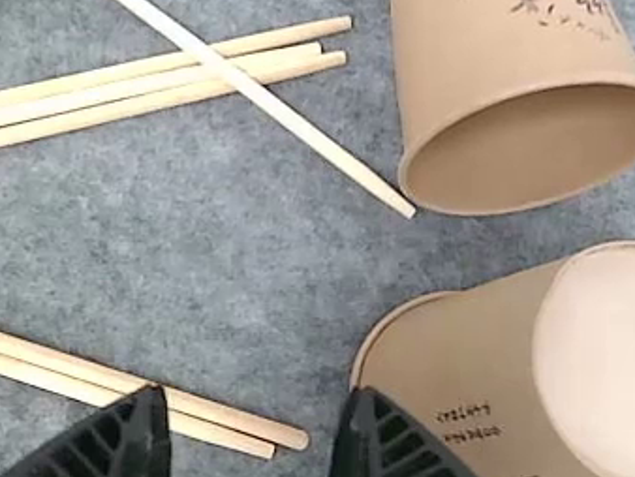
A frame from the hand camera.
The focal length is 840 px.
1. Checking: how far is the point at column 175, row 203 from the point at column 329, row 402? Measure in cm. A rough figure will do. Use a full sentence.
In the real scene, the point at column 175, row 203 and the point at column 329, row 402 are separated by 8 cm, point to point.
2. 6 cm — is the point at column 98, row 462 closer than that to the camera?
no
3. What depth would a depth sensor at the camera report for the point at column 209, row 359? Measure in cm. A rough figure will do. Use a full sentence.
Judging by eye, the point at column 209, row 359 is 24 cm from the camera.
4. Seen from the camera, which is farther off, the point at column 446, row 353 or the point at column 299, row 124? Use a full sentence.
Between the point at column 446, row 353 and the point at column 299, row 124, the one lying at greater depth is the point at column 299, row 124.
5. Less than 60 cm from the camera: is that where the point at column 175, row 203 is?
yes
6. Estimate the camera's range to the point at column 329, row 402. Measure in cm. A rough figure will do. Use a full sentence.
From the viewpoint of this photo, the point at column 329, row 402 is 25 cm away.
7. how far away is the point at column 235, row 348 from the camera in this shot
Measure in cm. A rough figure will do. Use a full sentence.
The estimated depth of the point at column 235, row 348 from the camera is 25 cm.
